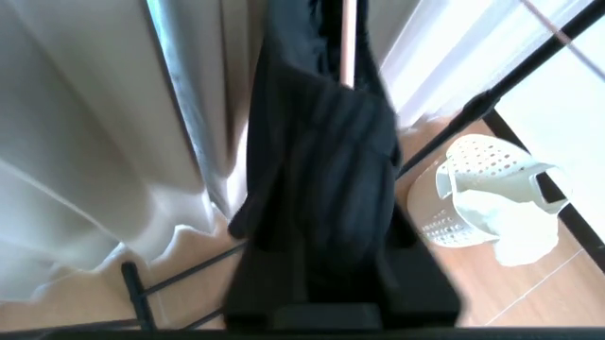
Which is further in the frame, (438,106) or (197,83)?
(438,106)

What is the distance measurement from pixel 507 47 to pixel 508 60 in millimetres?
165

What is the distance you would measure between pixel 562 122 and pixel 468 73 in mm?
529

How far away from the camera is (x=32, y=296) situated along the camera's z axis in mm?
981

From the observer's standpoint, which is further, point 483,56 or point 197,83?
point 483,56

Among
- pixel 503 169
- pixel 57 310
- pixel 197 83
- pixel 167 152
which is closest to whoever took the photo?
pixel 197 83

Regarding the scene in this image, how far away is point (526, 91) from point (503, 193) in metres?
0.502

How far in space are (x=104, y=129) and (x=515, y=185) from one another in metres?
1.322

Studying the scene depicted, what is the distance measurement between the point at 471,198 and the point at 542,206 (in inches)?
8.56

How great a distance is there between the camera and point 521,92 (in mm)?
1370

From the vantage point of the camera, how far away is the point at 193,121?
0.549 m

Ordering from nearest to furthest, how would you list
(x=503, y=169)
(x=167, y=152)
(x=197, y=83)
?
(x=197, y=83) < (x=167, y=152) < (x=503, y=169)

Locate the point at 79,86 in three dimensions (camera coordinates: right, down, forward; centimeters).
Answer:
(-29.8, -11.2, 41.6)

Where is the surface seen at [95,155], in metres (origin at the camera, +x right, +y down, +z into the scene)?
(-0.354, -0.023, 0.534)

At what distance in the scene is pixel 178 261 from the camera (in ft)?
3.560

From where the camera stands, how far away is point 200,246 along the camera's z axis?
44.06 inches

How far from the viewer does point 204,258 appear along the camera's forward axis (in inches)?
43.48

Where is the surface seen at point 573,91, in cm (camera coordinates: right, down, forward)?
(107.8, -30.6, 120.8)

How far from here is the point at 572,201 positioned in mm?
1350

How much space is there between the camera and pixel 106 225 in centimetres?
69.0

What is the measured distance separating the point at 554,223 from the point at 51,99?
4.275 feet

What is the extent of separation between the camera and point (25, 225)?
0.605m
